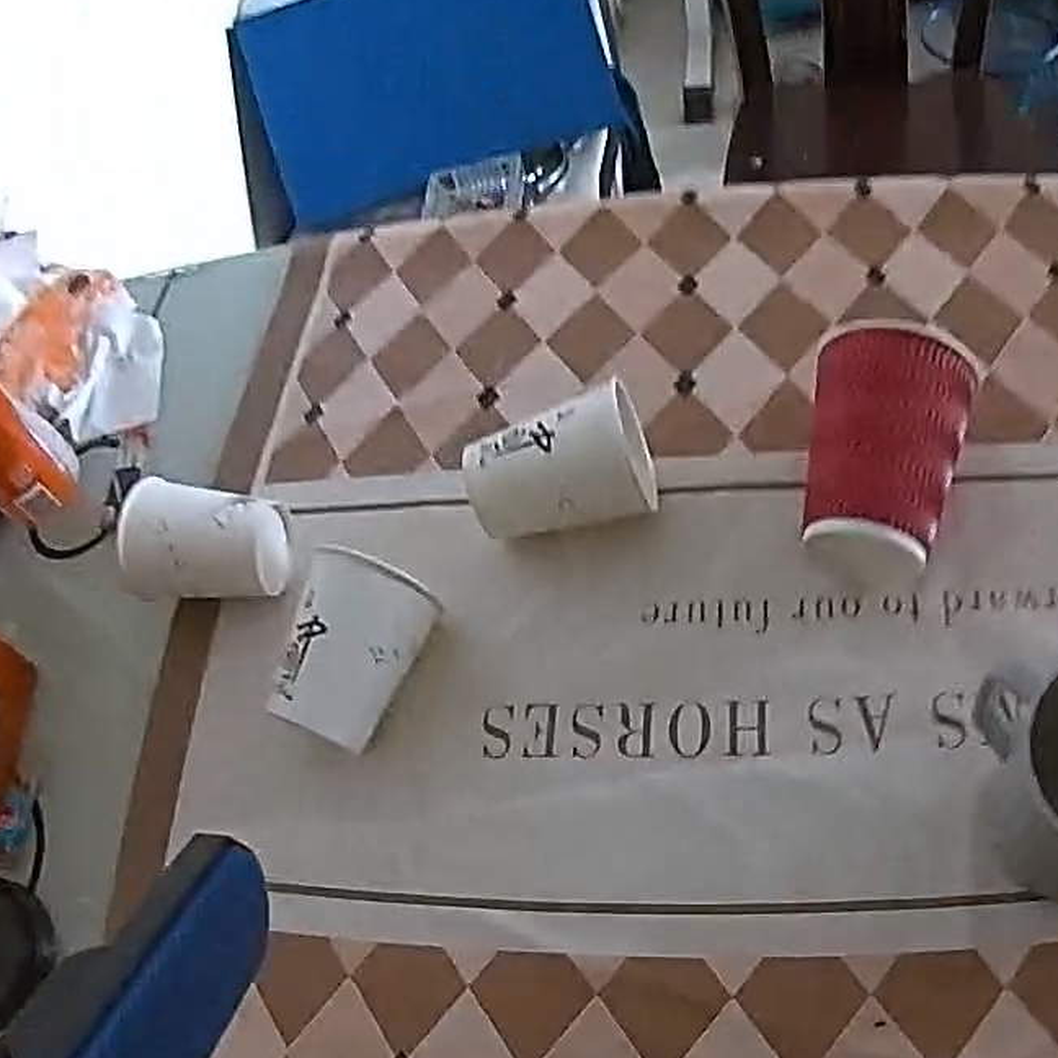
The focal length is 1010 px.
What's the minimum gripper opening that fits around the white cup seen at x=360, y=624?
1. 0.006 m
2. 0.013 m
3. 0.060 m
4. 0.028 m
-> 3
Please work out how wide the red cup seen at x=895, y=389 is.
1. 0.072 m
2. 0.041 m
-> 1
Estimate the camera's range to the white cup seen at x=360, y=624.
1. 0.237 m
2. 0.464 m
-> 2
